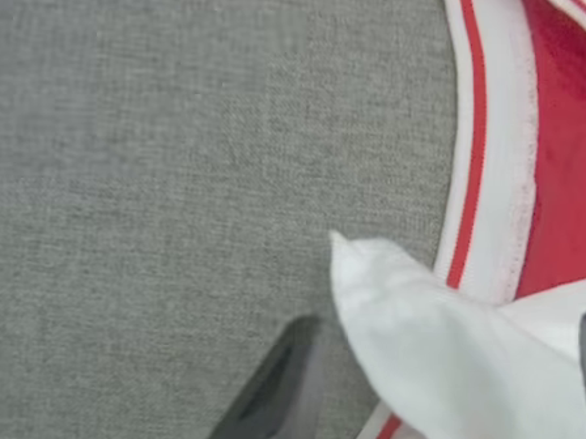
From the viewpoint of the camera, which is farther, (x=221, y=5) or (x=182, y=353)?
(x=221, y=5)

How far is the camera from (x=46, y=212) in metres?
0.172

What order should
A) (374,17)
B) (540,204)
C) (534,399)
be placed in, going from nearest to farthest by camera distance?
1. (534,399)
2. (540,204)
3. (374,17)

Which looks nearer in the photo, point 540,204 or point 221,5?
point 540,204

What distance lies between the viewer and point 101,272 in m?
0.168

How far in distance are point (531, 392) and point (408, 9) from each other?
111 mm

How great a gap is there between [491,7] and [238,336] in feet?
0.371

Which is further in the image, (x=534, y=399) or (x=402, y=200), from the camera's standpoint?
(x=402, y=200)

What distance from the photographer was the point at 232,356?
0.162 m

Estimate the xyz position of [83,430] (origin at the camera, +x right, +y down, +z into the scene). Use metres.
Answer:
(-0.050, 0.051, 0.162)

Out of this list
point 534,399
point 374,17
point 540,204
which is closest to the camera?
point 534,399

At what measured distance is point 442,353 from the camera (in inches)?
5.15

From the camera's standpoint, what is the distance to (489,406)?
12.7cm

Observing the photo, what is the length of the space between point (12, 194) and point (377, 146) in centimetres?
9.1

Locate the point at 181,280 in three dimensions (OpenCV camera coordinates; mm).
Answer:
(-27, 15, 167)

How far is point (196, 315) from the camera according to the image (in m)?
0.165

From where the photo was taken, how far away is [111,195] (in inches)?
6.79

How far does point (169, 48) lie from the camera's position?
0.181 meters

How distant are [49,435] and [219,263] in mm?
58

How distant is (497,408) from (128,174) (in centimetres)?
10.7

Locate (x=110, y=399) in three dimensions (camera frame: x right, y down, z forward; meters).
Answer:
(-0.043, 0.044, 0.163)

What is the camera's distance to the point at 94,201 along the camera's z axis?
172 mm

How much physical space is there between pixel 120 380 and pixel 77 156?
57mm
